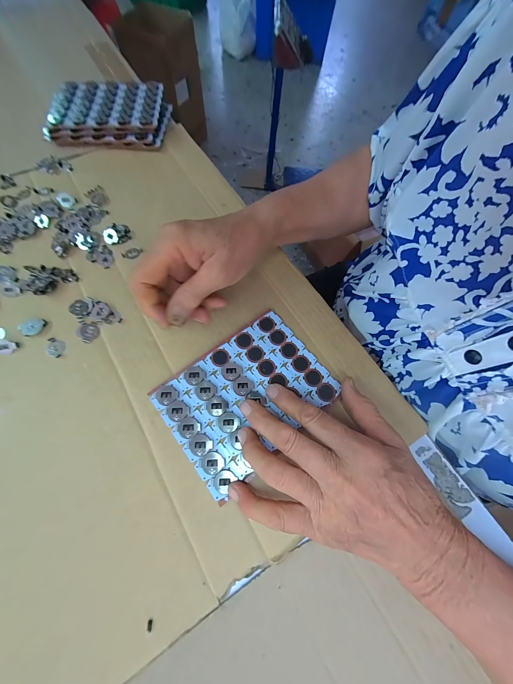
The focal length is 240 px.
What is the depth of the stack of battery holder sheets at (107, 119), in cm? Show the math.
Endpoints: (47, 111), (171, 116)
Actual size ≈ 18.3 cm
Size in pixels = √((171 − 47)² + (116 − 111)²) = 124 px
Depth = focal length × actual size ÷ size in pixels = 240 × 18.3 ÷ 124 = 35.4 cm
